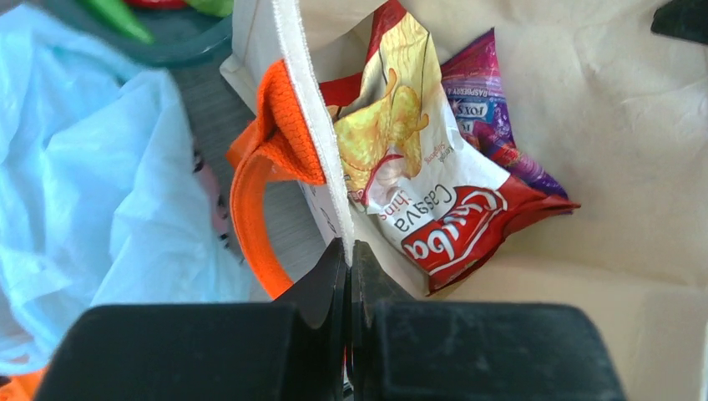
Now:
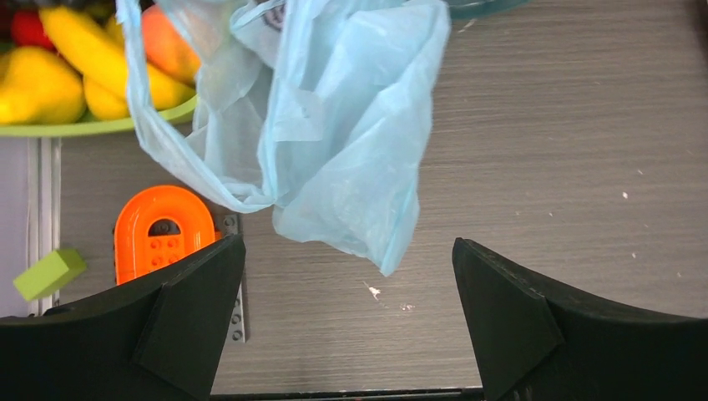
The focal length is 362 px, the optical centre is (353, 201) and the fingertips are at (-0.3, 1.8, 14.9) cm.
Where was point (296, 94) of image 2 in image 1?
[25, 253]
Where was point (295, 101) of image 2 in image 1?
[25, 258]
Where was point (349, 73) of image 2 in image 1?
[75, 203]
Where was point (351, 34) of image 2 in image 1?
[55, 166]
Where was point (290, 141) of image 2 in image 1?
[45, 293]
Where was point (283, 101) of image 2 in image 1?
[9, 263]
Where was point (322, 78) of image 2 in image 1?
[47, 225]
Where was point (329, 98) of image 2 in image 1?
[67, 238]
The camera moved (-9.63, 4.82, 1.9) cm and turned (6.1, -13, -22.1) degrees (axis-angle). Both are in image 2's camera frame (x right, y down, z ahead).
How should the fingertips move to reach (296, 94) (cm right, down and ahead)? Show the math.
Same point in image 1: (25, 253)
Lens distortion: small
Corrected for the turn = (25, 253) rotated by (-6.1, 13, 22.1) degrees = (146, 186)
Shift in x = 146 − 296 = -150 px
Pixels from centre = 146 − 353 = -207 px
Depth = (focal length × move right − pixels from centre × move ahead) / shift = (362 × (-9.63) − (-207) × 1.9) / (-150) = (-3486.06 − (-393.3)) / (-150) = -3092.76 / (-150) = 20.6 cm
Right of the camera = (x − centre x) × depth / focal length = (296 − 353) × 20.6 / 362 = -3.2 cm
Down from the camera = (y − centre y) × depth / focal length = (94 − 201) × 20.6 / 362 = -6.1 cm
Offset = (right, down, depth) − fingertips = (-3.2, -6.1, 20.6) − (-0.3, 1.8, 14.9) = (-2.9, -7.9, 5.7) cm
Between the fingers? no
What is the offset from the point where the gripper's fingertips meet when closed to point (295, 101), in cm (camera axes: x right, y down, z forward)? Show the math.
Same point in image 1: (25, 258)
Lens distortion: small
Corrected for the turn = (25, 258) rotated by (-6.1, 13, 22.1) degrees = (144, 190)
Shift in x = 144 − 295 = -151 px
Pixels from centre = 144 − 353 = -209 px
Depth = (focal length × move right − pixels from centre × move ahead) / shift = (362 × (-9.63) − (-209) × 1.9) / (-151) = (-3486.06 − (-397.1)) / (-151) = -3088.96 / (-151) = 20.5 cm
Right of the camera = (x − centre x) × depth / focal length = (295 − 353) × 20.5 / 362 = -3.3 cm
Down from the camera = (y − centre y) × depth / focal length = (101 − 201) × 20.5 / 362 = -5.7 cm
Offset = (right, down, depth) − fingertips = (-3.3, -5.7, 20.5) − (-0.3, 1.8, 14.9) = (-3.0, -7.5, 5.6) cm
Between the fingers? no
